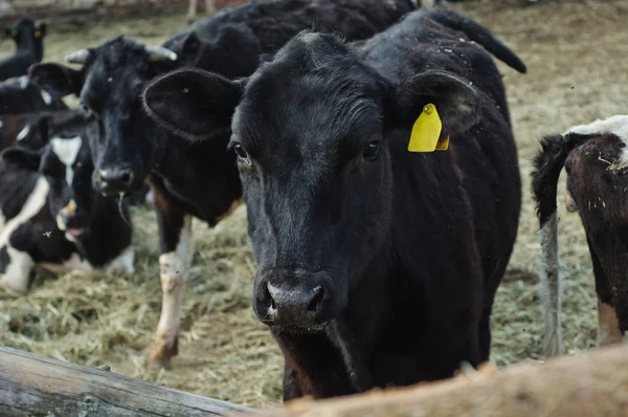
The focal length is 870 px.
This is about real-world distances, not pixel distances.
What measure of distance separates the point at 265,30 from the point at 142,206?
271cm

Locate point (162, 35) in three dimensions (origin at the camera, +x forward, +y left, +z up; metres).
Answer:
(13.95, 2.42, 2.77)

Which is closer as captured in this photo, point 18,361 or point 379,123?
point 18,361

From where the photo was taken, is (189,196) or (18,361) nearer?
(18,361)

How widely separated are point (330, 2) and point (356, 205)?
4436mm

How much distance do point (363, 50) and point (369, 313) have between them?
1556 millimetres

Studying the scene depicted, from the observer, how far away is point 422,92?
3229 mm

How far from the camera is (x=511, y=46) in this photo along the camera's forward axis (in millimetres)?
11641

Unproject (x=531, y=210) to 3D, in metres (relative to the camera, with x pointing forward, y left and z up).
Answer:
(7.18, -1.79, -0.01)

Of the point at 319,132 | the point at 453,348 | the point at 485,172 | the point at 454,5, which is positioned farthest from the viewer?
the point at 454,5

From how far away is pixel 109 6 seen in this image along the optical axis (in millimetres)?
15844

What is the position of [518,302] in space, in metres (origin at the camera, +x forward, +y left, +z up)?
(5.84, -1.37, -0.63)

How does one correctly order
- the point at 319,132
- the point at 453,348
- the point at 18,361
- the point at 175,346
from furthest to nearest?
the point at 175,346, the point at 453,348, the point at 319,132, the point at 18,361

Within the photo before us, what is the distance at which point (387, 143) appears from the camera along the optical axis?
3.46 metres

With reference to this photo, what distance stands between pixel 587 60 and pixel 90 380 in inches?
367

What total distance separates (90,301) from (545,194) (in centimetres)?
369

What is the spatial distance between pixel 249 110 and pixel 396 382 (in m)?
1.21

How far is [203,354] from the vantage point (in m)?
5.72

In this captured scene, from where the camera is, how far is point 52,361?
2.55 metres

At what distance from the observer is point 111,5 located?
15844mm

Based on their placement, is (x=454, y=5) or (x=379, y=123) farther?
(x=454, y=5)

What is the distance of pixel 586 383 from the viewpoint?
1.24 m

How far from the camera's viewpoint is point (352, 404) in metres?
1.30
